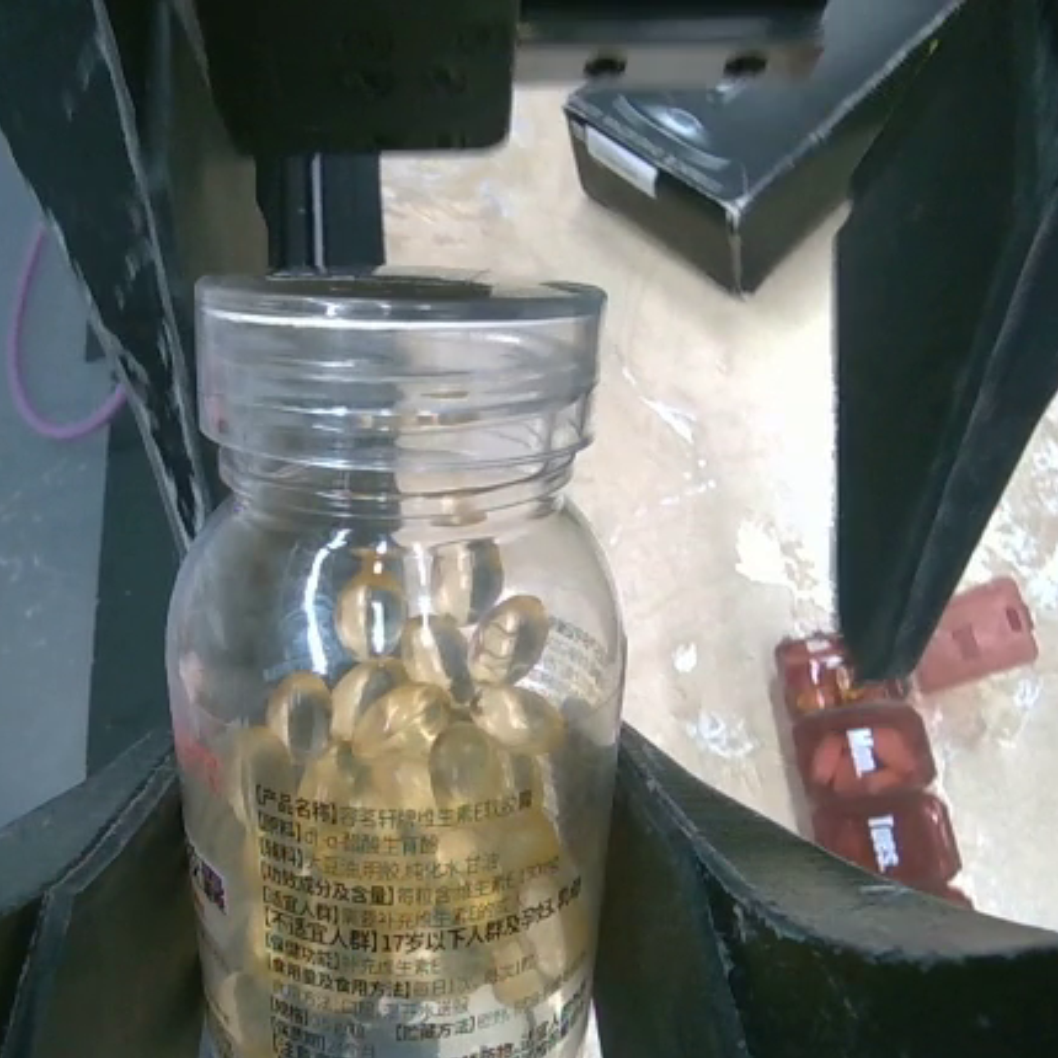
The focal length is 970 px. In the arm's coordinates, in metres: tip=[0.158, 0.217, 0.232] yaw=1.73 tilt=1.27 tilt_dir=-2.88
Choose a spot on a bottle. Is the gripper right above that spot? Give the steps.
Bottle: pixel (399, 650)
Spot straight below the gripper: (401, 721)
Offset right in the image ≈ 0.019 m
Offset up in the image ≈ -0.008 m (measured parallel to the ground, though from here the point appears above the landing spot)
Image right, in the arm's axes = (cos(yaw), sin(yaw)) = (cos(1.73), sin(1.73)) = (-0.159, 0.987)
Image up, in the arm's axes = (-sin(yaw), cos(yaw)) = (-0.987, -0.159)
Move = offset right × image right + offset up × image up = 0.019 × (-0.159, 0.987) + (-0.008) × (-0.987, -0.159) = (0.005, 0.020) m
Target = tip + move = (0.158, 0.217) + (0.005, 0.020) = (0.163, 0.237) m
Length of the move = √(0.005² + 0.020²) = 0.021 m
Lined up (within 0.02 m)? 0.021 ≥ 0.02, so no
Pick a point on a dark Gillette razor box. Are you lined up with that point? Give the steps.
Dark Gillette razor box: pixel (727, 171)
Spot straight below the gripper: (401, 721)
Offset right in the image ≈ 0.072 m
Offset up in the image ≈ 0.246 m
Image right, in the arm's axes = (cos(yaw), sin(yaw)) = (cos(1.73), sin(1.73)) = (-0.159, 0.987)
Image up, in the arm's axes = (-sin(yaw), cos(yaw)) = (-0.987, -0.159)
Move = offset right × image right + offset up × image up = 0.072 × (-0.159, 0.987) + 0.246 × (-0.987, -0.159) = (-0.254, 0.032) m
Target = tip + move = (0.158, 0.217) + (-0.254, 0.032) = (-0.096, 0.249) m
Length of the move = √((-0.254)² + 0.032²) = 0.256 m
Lined up (within 0.02 m)? 0.256 ≥ 0.02, so no
